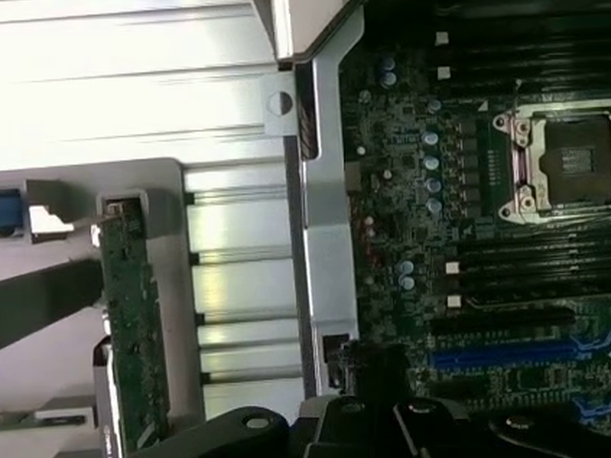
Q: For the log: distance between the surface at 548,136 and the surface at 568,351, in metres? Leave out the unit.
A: 0.134
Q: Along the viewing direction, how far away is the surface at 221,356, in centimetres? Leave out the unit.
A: 38.3
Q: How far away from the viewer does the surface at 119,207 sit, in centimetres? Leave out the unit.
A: 32.1
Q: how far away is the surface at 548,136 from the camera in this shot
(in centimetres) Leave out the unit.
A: 33.9
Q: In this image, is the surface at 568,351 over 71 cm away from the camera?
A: Nope
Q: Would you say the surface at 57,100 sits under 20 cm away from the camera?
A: Nope
